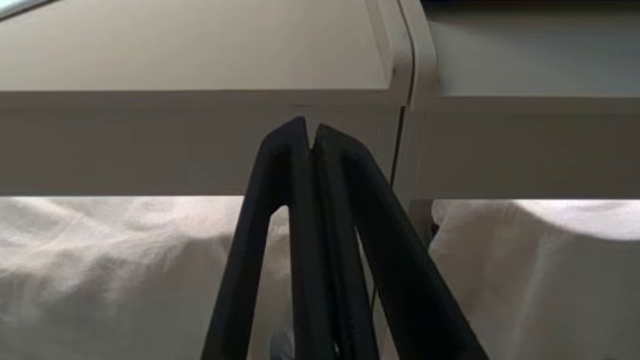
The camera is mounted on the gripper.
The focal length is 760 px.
Operator: how much further back is the spot at pixel x=613, y=298 compared to the spot at pixel x=463, y=103
Report lengths in mm. No need to be exact. Use a full sentence.
Robot: In this image, the spot at pixel x=613, y=298 is behind the spot at pixel x=463, y=103 by roughly 302 mm.
Operator: quick q: the spot at pixel x=253, y=58 under 1000 mm from the cam? (Y/N)
Robot: Y
Operator: Compare the depth of the spot at pixel x=401, y=47 and the spot at pixel x=204, y=260. Which is farther? Use a full sentence.
Robot: Seen from the camera, of the spot at pixel x=401, y=47 and the spot at pixel x=204, y=260 the further one is the spot at pixel x=204, y=260.
Operator: Camera distance of the spot at pixel x=574, y=306, in mm? No need to be exact. Use a full sentence.
Robot: The camera's distance to the spot at pixel x=574, y=306 comes out to 830 mm.
Operator: Tell me how far into the scene the spot at pixel x=20, y=331 sits, measured from the camera. Report lengths in mm. No need to be exact. Use a full sentence.
Robot: Measured from the camera, the spot at pixel x=20, y=331 is 790 mm away.
